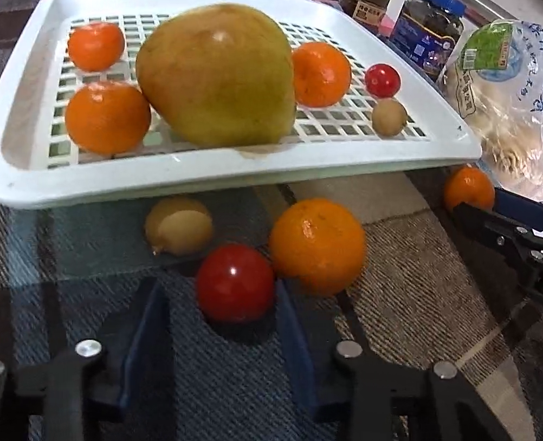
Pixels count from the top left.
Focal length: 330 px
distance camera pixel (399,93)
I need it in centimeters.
27.2 cm
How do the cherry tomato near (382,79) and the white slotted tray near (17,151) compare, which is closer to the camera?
the white slotted tray
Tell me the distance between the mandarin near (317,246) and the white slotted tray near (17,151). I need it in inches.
5.3 in
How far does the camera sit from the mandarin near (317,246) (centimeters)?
12.0 cm
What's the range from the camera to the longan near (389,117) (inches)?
8.1 in
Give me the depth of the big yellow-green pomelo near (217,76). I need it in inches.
4.5 in
